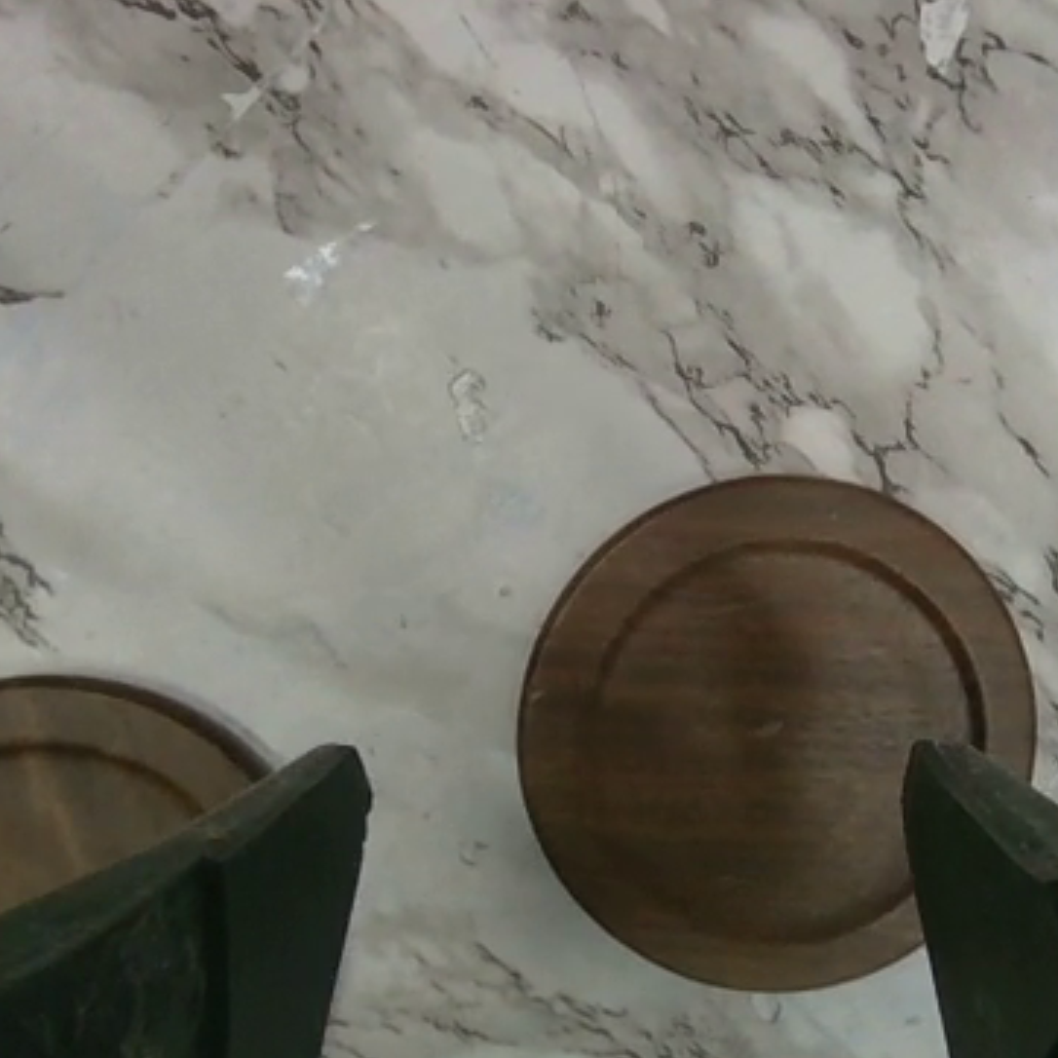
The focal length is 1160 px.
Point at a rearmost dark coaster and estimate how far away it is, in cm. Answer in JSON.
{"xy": [773, 729], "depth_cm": 19.9}
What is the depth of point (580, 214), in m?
0.194
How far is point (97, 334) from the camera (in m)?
0.189
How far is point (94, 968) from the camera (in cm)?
8.0
